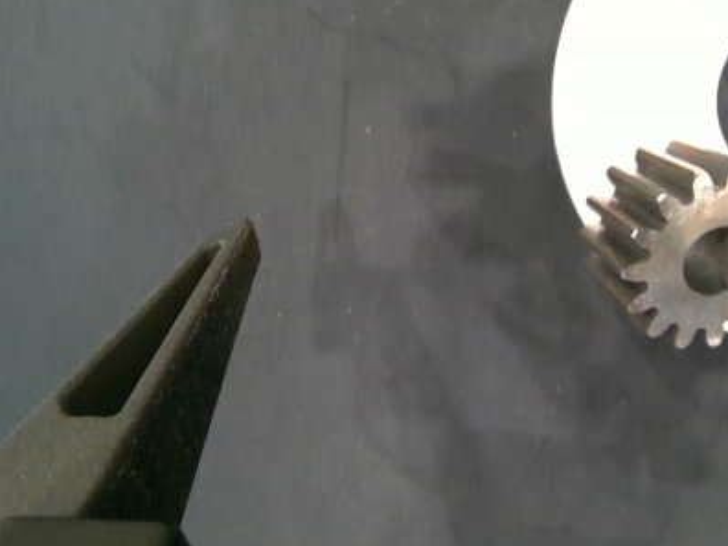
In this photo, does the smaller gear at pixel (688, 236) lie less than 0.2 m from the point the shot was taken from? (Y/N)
Y.
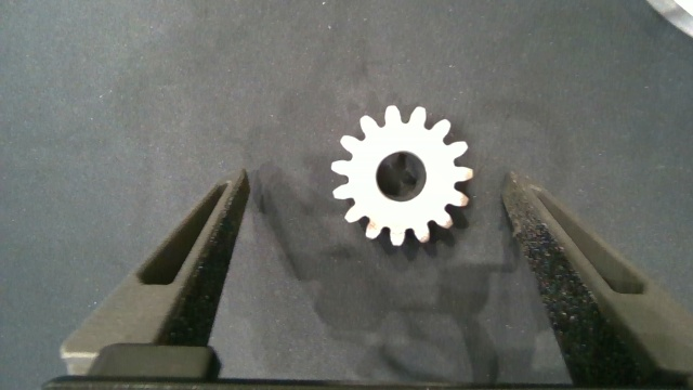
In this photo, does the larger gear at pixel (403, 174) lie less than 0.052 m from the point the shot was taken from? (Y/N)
N.
